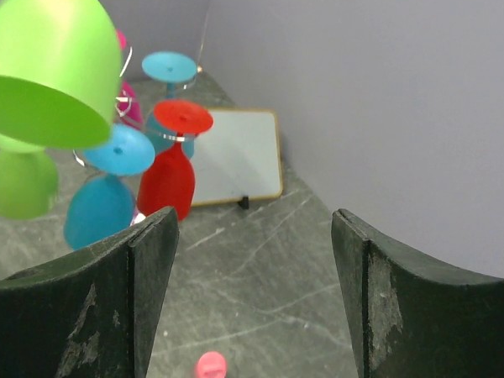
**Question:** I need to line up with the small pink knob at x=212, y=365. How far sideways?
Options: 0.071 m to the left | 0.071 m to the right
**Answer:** 0.071 m to the left

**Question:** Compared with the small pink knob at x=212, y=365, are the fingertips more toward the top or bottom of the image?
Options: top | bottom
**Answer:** top

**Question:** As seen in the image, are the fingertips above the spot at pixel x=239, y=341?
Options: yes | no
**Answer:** yes

